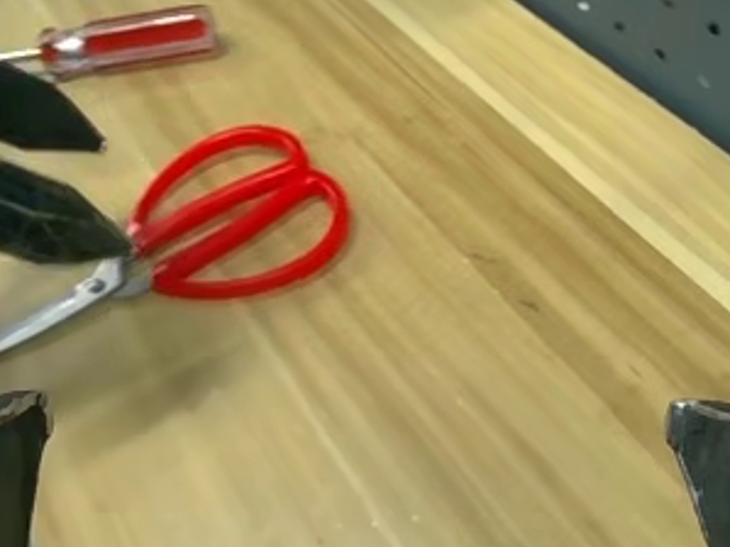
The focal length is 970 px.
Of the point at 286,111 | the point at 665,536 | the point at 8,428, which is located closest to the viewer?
the point at 8,428

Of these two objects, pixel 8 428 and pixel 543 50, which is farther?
pixel 543 50

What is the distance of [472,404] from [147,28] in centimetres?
25.3

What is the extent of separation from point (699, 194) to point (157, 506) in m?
0.229

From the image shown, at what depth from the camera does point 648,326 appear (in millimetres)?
332

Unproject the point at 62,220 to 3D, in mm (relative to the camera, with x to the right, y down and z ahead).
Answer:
(-99, -17, 311)

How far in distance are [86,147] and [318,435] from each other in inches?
6.15

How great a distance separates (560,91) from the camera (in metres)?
0.420

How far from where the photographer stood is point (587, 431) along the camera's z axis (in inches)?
11.99

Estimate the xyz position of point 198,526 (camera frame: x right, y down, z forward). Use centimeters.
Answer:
(-5.1, 7.7, 29.0)

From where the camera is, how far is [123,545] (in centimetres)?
28.6

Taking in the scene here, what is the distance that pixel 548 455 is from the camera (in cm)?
30.0

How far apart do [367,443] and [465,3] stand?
25.2 centimetres

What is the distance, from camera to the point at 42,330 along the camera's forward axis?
34.6cm

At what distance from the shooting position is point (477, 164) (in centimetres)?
39.4

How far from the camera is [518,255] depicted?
0.358 meters

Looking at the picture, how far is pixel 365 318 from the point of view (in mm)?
342

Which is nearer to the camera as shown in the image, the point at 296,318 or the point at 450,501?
the point at 450,501

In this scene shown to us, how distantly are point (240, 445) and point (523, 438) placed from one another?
90 mm

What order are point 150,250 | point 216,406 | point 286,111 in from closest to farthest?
point 216,406 → point 150,250 → point 286,111

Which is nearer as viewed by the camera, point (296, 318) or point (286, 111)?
point (296, 318)

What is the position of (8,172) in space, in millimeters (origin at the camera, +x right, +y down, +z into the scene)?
(-114, -33, 303)

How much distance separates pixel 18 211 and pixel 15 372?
68mm
